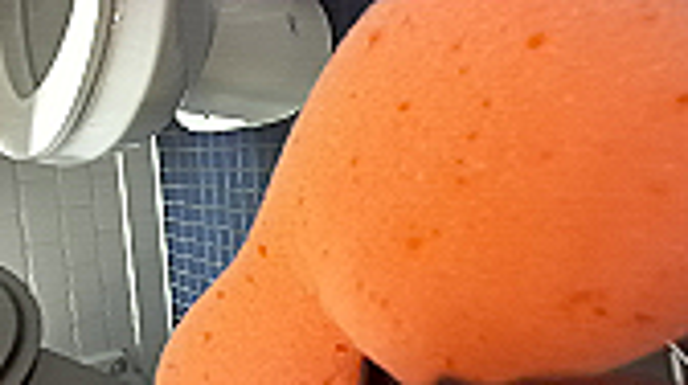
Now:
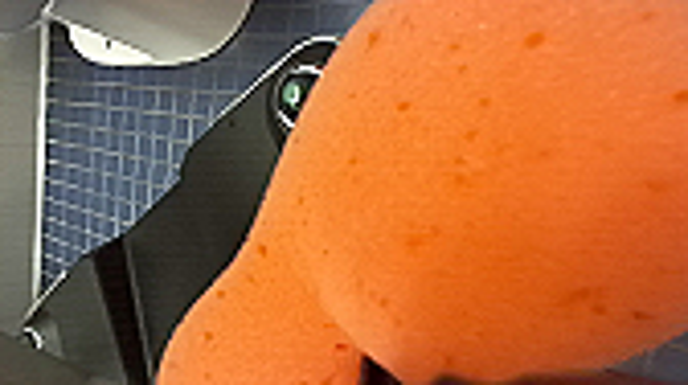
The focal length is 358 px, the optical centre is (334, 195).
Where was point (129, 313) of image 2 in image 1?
hidden
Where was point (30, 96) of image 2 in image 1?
[147, 167]
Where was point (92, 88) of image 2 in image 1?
[195, 153]
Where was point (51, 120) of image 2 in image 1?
[165, 185]
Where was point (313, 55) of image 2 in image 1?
hidden
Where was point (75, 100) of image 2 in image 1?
[183, 166]
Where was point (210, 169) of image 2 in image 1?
hidden
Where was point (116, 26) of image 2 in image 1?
[221, 109]
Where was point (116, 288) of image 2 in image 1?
hidden
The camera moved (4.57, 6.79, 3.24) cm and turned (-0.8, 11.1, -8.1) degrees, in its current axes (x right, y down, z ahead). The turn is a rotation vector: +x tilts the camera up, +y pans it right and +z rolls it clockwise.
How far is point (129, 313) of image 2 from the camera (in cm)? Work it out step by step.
In image 1: hidden, so can't triangulate
Depth: about 44.9 cm
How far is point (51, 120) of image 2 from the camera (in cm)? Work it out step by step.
In image 1: (165, 185)
Lens distortion: small
Without the rotation = (165, 185) rotated by (0.8, -11.1, 8.1) degrees = (74, 147)
Shift in y = 147 - 120 = 27 px
Pixels from centre = 147 - 195 = -48 px
Depth = (focal length * move down - pixels from centre * move ahead) / shift = (358 * 6.79 - (-48) * 3.24) / 27 = (2430.82 - (-155.52)) / 27 = 2586.34 / 27 = 95.8 cm
